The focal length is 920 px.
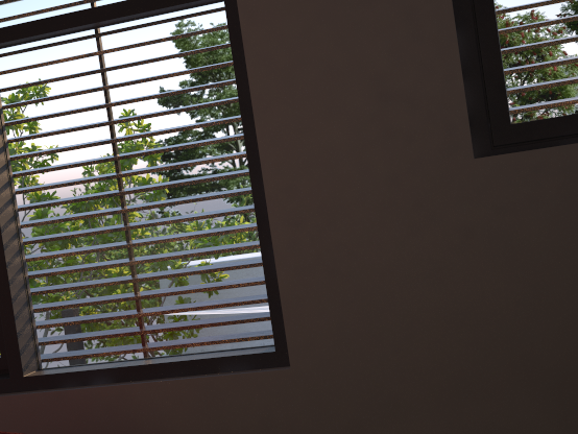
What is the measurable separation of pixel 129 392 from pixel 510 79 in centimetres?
179

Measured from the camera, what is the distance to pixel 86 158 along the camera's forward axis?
364 cm

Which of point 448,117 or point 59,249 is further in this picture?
point 59,249

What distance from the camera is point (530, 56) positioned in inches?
125

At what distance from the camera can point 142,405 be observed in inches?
136

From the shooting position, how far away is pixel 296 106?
3.28 m

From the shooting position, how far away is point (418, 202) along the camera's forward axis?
3.20 m

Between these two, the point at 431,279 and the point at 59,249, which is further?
the point at 59,249

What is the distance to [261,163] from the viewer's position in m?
3.31

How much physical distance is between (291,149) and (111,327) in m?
1.06

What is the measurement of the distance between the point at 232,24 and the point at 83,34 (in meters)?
0.66

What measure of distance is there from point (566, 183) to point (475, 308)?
1.68 ft

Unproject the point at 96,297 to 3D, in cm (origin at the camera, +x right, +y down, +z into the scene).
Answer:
(-77, 32, 367)

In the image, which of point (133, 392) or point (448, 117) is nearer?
point (448, 117)

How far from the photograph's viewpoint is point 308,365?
10.9ft

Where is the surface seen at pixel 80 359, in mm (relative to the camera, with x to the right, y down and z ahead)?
(-844, 577, 3693)

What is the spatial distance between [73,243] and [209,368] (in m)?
0.77

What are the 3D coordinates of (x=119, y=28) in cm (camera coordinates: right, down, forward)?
(-66, -74, 359)

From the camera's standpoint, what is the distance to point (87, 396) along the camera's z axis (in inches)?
138

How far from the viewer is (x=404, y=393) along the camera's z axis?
10.7 feet

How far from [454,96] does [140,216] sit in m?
1.29

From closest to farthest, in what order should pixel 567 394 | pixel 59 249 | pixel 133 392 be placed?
pixel 567 394 → pixel 133 392 → pixel 59 249

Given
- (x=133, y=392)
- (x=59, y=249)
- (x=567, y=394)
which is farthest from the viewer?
(x=59, y=249)
